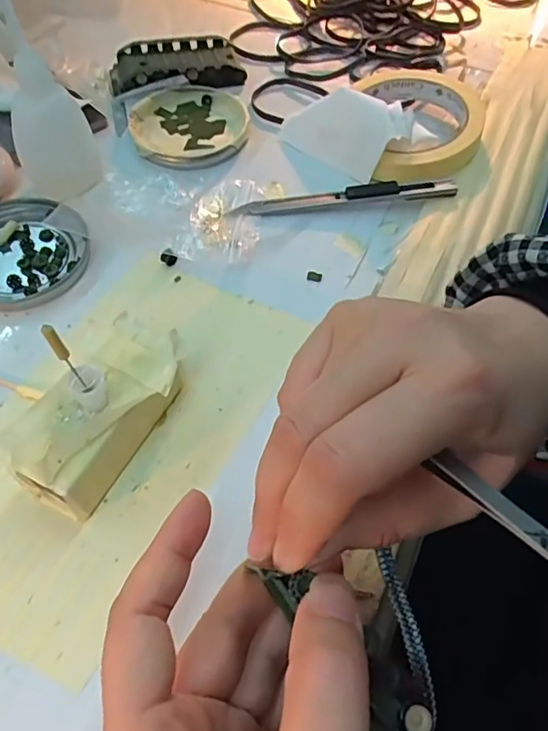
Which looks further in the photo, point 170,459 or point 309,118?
point 309,118

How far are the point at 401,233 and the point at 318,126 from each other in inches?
3.76

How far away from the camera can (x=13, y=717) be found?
0.194 meters

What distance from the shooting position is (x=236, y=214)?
33.2 cm

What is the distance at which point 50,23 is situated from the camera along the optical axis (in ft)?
1.477

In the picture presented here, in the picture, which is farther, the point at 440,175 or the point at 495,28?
the point at 495,28

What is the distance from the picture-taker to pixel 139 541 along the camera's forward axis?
0.747 feet

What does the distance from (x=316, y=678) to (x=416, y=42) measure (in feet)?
1.544

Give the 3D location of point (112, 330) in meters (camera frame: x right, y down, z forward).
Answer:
(-0.074, -0.016, 0.247)

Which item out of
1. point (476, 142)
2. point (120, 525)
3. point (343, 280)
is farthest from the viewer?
point (476, 142)

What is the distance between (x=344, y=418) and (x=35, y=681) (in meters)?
0.159

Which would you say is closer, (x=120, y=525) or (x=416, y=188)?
(x=120, y=525)

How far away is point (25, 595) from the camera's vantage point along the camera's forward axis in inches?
8.50

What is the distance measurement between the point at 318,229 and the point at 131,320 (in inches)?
5.40

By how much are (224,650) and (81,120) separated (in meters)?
0.298

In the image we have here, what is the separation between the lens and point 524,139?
1.216ft

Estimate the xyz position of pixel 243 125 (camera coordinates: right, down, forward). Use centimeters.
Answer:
(-2.1, -16.5, 37.1)

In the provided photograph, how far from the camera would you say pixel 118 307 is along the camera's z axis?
11.65 inches

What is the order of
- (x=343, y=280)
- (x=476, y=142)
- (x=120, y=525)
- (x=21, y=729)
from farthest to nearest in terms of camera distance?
(x=476, y=142), (x=343, y=280), (x=120, y=525), (x=21, y=729)

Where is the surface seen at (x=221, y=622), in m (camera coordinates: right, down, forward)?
(-0.018, 0.087, 0.183)

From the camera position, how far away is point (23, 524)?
23.1 cm

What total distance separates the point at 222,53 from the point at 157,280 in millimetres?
222

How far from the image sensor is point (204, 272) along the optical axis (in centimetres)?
30.7
